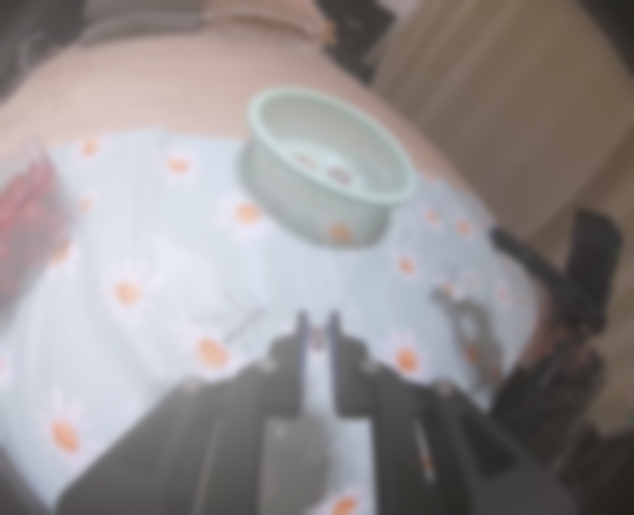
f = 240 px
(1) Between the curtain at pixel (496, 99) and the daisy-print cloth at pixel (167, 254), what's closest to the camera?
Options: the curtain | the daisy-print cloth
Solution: the daisy-print cloth
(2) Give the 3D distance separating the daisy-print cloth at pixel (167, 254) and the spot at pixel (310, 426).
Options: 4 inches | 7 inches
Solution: 7 inches
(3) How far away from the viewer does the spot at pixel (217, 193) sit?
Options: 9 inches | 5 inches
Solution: 9 inches
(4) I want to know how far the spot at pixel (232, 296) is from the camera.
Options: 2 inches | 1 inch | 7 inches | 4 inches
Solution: 7 inches
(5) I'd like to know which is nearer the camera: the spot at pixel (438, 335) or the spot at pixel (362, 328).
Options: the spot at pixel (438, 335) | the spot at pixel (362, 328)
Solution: the spot at pixel (362, 328)
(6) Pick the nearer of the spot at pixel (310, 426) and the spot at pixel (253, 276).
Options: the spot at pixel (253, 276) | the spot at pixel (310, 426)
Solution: the spot at pixel (310, 426)
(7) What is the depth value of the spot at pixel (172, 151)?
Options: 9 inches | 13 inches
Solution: 9 inches
